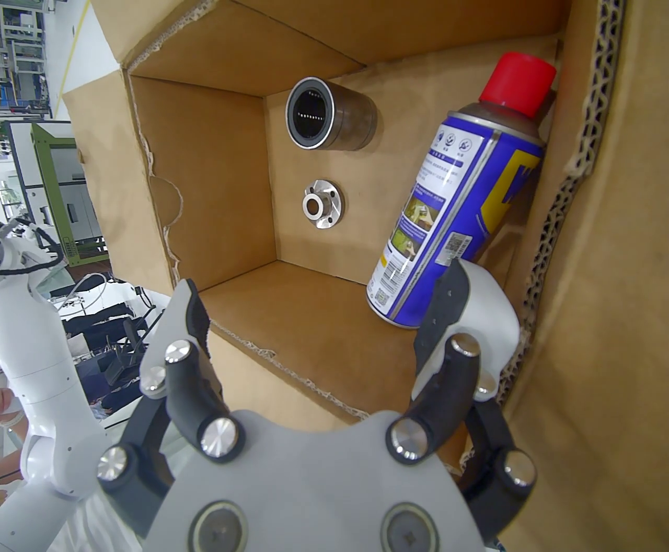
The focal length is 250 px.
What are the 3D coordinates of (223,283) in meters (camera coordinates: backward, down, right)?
(-0.275, 0.020, -0.109)

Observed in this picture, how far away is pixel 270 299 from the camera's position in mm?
249

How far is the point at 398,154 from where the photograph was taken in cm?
19.7

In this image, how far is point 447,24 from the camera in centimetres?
12.7

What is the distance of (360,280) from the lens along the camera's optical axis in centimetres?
26.3

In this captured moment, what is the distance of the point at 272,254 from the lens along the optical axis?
12.49 inches

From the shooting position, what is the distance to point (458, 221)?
0.141 meters

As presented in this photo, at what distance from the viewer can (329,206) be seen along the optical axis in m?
0.245

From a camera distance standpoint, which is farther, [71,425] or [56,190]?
[56,190]

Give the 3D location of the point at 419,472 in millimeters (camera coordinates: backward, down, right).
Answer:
(-53, 47, 22)

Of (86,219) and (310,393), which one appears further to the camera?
(86,219)

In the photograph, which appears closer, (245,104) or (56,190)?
(245,104)

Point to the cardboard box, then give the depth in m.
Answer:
[208,172], 0.237 m

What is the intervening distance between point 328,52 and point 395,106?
0.201 feet

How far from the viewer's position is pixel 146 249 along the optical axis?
231mm

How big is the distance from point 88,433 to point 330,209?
1.473ft

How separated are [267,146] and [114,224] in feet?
0.577

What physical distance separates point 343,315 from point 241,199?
0.537 ft
